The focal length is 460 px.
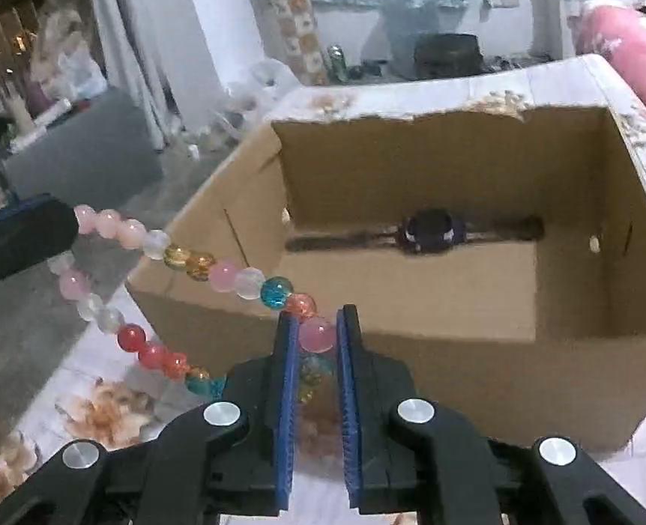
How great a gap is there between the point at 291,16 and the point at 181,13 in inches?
21.15

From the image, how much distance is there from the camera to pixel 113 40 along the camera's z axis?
160.4cm

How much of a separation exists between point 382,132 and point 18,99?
167.9cm

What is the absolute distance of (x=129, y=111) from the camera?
154.8 cm

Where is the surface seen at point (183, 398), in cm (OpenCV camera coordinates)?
(-10.3, 10.4, 32.3)

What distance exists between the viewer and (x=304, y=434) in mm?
282

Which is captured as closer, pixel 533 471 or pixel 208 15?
pixel 533 471

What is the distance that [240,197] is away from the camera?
14.12 inches

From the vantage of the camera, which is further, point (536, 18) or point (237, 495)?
point (536, 18)

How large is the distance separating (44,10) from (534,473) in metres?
2.491

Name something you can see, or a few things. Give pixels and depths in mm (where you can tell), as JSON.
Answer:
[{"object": "open cardboard box", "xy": [469, 317], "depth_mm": 325}, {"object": "colourful bead bracelet", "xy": [199, 269]}, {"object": "dark wristwatch", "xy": [428, 234], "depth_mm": 382}]

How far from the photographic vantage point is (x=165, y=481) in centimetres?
6.4

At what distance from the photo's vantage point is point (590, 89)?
0.506 meters

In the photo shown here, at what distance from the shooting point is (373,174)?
0.393 m

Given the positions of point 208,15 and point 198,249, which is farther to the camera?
point 208,15

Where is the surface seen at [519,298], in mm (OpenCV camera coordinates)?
(147, 30, 324)

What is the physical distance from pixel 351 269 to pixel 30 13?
111.07 inches

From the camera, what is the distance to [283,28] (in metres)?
1.963
